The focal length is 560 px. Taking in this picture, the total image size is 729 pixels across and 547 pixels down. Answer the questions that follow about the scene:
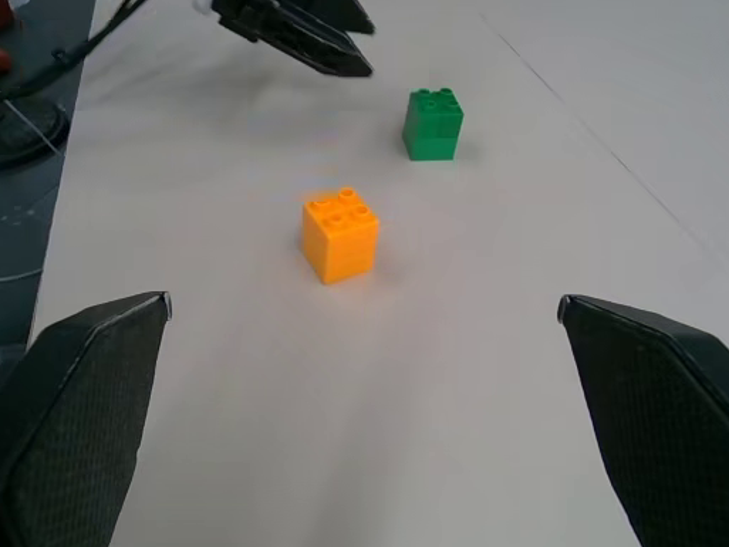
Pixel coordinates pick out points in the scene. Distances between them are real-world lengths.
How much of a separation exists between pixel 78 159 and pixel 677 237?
0.39m

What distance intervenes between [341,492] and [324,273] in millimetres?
114

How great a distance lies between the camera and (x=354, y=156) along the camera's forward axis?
38.0 centimetres

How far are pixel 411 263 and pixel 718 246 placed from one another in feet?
0.64

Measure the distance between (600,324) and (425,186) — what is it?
28.4 centimetres

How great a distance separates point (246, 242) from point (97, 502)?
256 millimetres

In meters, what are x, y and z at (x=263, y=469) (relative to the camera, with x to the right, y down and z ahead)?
(-0.041, 0.080, 0.228)

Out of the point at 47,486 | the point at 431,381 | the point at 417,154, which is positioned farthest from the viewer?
the point at 417,154

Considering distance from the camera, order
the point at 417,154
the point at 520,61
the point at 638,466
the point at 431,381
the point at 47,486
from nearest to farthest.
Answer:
the point at 47,486
the point at 638,466
the point at 431,381
the point at 417,154
the point at 520,61

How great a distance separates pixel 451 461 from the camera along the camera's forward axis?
0.779ft

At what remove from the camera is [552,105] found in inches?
17.94

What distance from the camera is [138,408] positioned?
0.277 feet

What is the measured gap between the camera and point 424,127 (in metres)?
0.37

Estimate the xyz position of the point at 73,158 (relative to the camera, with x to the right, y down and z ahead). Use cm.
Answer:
(-19.5, -7.7, 36.1)

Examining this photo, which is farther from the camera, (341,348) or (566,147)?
(566,147)

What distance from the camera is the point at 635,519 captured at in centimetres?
8.0

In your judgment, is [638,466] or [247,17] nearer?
[638,466]

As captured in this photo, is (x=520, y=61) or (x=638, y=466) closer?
(x=638, y=466)

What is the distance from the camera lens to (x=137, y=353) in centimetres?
8.4

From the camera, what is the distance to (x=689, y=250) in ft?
1.14

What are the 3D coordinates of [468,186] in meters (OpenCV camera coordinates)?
(0.067, -0.057, 0.371)

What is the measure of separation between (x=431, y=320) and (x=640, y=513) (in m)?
0.21

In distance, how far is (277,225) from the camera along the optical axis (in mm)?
329
